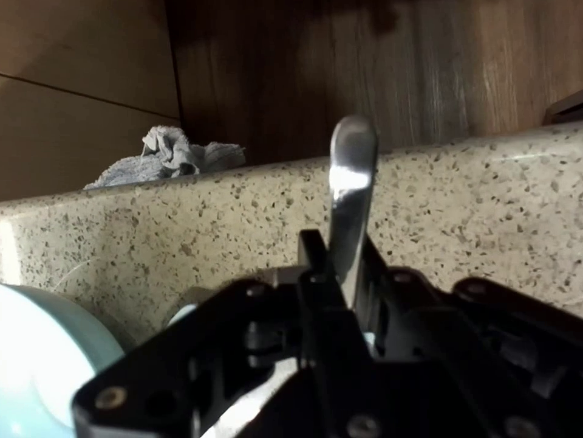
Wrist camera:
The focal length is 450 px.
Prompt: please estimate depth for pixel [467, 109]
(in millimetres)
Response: Maybe 1049 millimetres.

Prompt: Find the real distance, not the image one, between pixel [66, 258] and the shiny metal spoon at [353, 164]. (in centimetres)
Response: That's roughly 25.6 centimetres.

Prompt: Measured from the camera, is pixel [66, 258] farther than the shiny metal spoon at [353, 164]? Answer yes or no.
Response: yes

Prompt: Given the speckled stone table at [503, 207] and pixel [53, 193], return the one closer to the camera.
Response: The speckled stone table at [503, 207] is nearer the lens.

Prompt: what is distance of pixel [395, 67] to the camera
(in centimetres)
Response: 107.8 centimetres, roughly.

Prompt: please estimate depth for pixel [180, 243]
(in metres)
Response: Maybe 0.285 metres.

